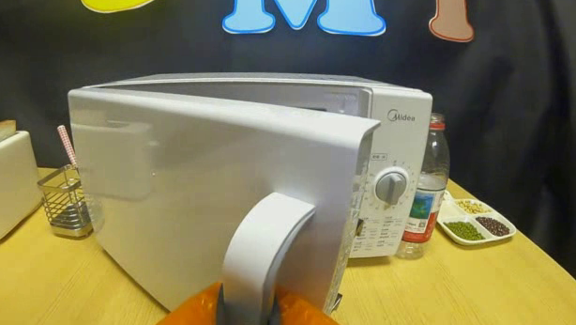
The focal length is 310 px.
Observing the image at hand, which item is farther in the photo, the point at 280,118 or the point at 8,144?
the point at 8,144

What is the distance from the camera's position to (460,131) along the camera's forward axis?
2.218 feet

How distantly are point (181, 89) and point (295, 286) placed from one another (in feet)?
0.787

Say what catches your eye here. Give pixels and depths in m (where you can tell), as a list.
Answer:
- divided snack tray [475, 223]: 0.461 m
- wire mesh holder [67, 202]
- plastic bottle [426, 193]: 0.353 m
- microwave door handle [261, 258]: 0.106 m

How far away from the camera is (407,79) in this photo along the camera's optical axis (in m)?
0.632

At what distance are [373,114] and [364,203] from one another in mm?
114

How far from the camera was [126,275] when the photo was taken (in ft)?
1.028

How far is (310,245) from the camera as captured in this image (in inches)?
4.84

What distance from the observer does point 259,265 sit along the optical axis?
0.347 feet

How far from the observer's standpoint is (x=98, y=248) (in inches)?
14.04

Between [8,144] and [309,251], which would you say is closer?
[309,251]

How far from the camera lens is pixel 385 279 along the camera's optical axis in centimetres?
34.8

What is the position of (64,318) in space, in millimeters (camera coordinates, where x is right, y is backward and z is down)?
(-234, -222, 196)

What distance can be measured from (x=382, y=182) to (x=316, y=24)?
446mm

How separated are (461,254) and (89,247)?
54.9 centimetres

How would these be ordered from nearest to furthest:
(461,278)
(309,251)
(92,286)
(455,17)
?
(309,251) → (92,286) → (461,278) → (455,17)

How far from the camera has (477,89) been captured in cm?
63.7

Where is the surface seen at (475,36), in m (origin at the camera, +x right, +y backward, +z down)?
(0.473, -0.590, -0.351)
